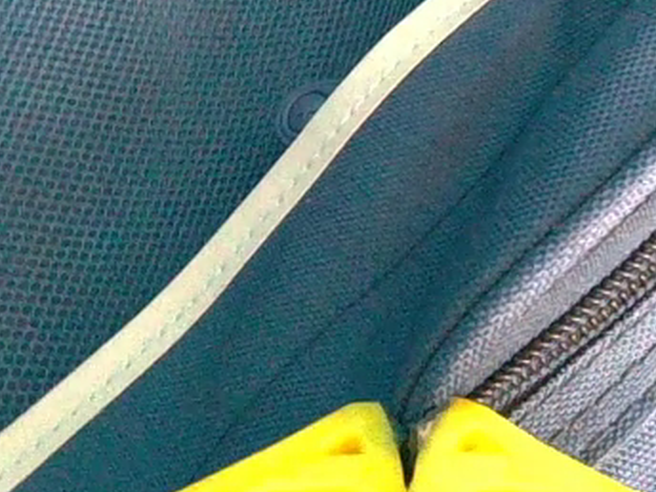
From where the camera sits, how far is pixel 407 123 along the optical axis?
0.127m

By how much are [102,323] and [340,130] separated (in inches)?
2.26

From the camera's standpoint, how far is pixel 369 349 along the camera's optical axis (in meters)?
0.116

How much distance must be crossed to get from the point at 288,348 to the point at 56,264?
5.0 centimetres

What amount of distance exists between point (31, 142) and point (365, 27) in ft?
0.227

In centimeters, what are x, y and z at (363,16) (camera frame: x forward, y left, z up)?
(15.0, -0.7, 4.8)

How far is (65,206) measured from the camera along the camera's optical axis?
147 millimetres

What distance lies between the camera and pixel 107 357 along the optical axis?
142 millimetres

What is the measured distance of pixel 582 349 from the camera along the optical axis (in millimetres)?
91

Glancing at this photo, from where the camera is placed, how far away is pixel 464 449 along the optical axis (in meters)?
0.080

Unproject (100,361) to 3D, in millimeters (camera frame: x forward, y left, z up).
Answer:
(142, 41, -21)

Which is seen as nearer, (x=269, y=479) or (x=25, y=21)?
(x=269, y=479)

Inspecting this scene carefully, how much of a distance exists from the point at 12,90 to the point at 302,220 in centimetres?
6.4

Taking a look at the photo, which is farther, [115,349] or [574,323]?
[115,349]

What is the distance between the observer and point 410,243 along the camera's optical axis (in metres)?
0.119

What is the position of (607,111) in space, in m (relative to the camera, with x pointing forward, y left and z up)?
(0.095, -0.037, 0.018)

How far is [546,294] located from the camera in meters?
0.090

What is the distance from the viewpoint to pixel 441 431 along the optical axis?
0.270ft

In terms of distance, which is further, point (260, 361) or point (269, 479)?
point (260, 361)

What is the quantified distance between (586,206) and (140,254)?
3.50 inches
